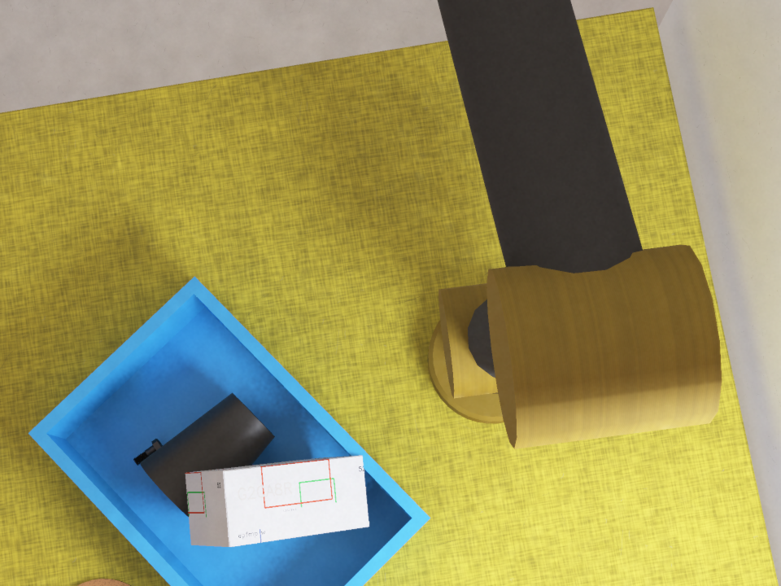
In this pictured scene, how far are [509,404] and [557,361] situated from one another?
0.044 metres

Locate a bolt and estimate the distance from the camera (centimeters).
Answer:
(148, 452), 123.7 centimeters

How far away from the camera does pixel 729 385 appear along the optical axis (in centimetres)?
126.2

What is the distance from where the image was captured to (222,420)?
3.888 feet

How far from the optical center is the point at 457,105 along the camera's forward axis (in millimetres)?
1310

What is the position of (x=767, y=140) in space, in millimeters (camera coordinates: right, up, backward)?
(319, 129, -1133)

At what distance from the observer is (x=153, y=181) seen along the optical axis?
1.296 meters

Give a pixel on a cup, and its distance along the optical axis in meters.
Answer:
(207, 448), 1.175 meters

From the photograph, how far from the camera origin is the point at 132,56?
2.080 metres

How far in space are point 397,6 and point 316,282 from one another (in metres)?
0.930

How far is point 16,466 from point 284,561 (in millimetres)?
265

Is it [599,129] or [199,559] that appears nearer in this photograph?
[599,129]

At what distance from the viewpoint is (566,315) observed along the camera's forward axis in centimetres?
62.9

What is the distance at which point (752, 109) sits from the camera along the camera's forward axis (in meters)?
1.160

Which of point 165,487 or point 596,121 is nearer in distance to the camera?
point 596,121

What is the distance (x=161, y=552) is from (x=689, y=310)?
68.3cm

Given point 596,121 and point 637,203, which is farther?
point 637,203

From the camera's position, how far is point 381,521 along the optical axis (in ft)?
4.056

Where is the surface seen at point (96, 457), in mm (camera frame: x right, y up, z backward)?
(-273, -153, -1246)
